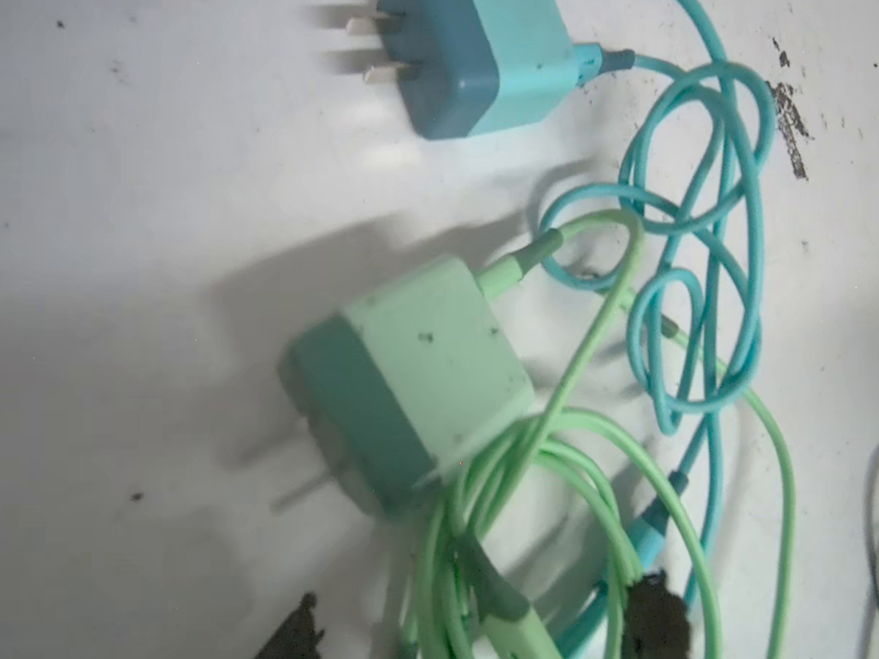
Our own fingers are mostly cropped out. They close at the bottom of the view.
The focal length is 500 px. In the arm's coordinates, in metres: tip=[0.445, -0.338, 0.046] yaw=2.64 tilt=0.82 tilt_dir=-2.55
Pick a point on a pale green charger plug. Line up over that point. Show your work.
Pale green charger plug: pixel (411, 373)
Spot straight below the gripper: (429, 614)
Error right in the picture ≈ -0.011 m
Error up in the picture ≈ 0.047 m
Picture right, in the arm's axes = (cos(yaw), sin(yaw)) = (cos(2.64), sin(2.64)) = (-0.877, 0.481)
Picture up, in the arm's axes = (-sin(yaw), cos(yaw)) = (-0.481, -0.877)
Move = error right * picture right + error up * picture up = -0.011 * (-0.877, 0.481) + 0.047 * (-0.481, -0.877) = (-0.013, -0.047) m
New position = tip + move = (0.445, -0.338) + (-0.013, -0.047) = (0.432, -0.385) m
Length of the move = sqrt((-0.013)^2 + (-0.047)^2) = 0.049 m
Lined up to begin with (within 0.02 m)? 0.049 >= 0.02, so no
